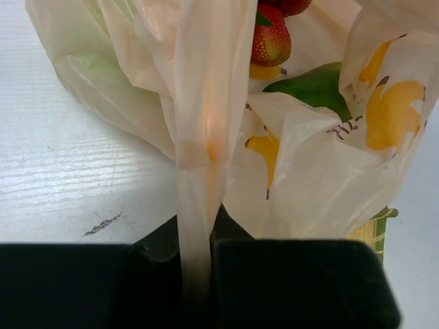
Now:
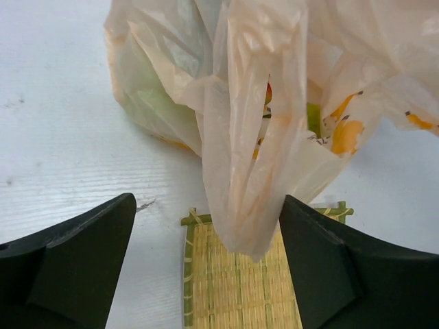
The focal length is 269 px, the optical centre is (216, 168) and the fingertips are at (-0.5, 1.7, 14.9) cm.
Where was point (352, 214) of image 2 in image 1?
[396, 216]
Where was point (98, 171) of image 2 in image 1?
[28, 174]
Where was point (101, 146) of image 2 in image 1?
[30, 133]
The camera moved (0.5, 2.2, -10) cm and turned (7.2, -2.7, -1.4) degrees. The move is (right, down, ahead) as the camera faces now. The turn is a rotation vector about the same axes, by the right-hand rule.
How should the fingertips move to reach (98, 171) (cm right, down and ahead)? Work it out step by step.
Same point in image 1: (28, 174)
Lens distortion: small
With the camera's turn undone = (28, 174) rotated by (-7.2, 2.7, 1.4) degrees = (44, 203)
Parallax in x = 44 - 98 = -54 px
Pixels from centre = 44 - 216 = -172 px
Depth = (focal length · move right - pixels from centre · move ahead) / parallax = (269 · 0.5 - (-172) · (-10)) / (-54) = (134.5 - 1720) / (-54) = -1585.5 / (-54) = 29.4 cm
Right of the camera = (x - centre x) · depth / focal length = (98 - 216) · 29.4 / 269 = -12.9 cm
Down from the camera = (y - centre y) · depth / focal length = (171 - 168) · 29.4 / 269 = 0.3 cm
Offset = (right, down, depth) - fingertips = (-12.9, 0.3, 29.4) - (-0.5, 1.7, 14.9) = (-12.4, -1.4, 14.5) cm
Between the fingers? no
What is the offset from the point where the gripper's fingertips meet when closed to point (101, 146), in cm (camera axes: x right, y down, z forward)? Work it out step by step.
Same point in image 1: (30, 133)
Lens distortion: small
With the camera's turn undone = (30, 133) rotated by (-7.2, 2.7, 1.4) degrees = (50, 163)
Parallax in x = 50 - 101 = -51 px
Pixels from centre = 50 - 216 = -166 px
Depth = (focal length · move right - pixels from centre · move ahead) / parallax = (269 · 0.5 - (-166) · (-10)) / (-51) = (134.5 - 1660) / (-51) = -1525.5 / (-51) = 29.9 cm
Right of the camera = (x - centre x) · depth / focal length = (101 - 216) · 29.9 / 269 = -12.8 cm
Down from the camera = (y - centre y) · depth / focal length = (146 - 168) · 29.9 / 269 = -2.4 cm
Offset = (right, down, depth) - fingertips = (-12.8, -2.4, 29.9) - (-0.5, 1.7, 14.9) = (-12.3, -4.1, 15.0) cm
Between the fingers? no
